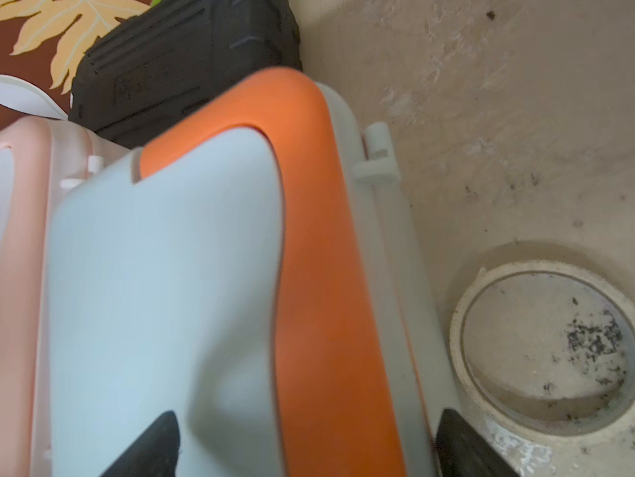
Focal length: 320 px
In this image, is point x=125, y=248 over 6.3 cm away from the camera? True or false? True.
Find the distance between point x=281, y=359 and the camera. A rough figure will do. 9 cm, roughly.
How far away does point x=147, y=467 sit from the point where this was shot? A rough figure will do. Close to 7 cm.
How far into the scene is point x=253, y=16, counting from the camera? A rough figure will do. Depth: 23 cm.
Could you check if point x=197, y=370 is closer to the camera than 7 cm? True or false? False.
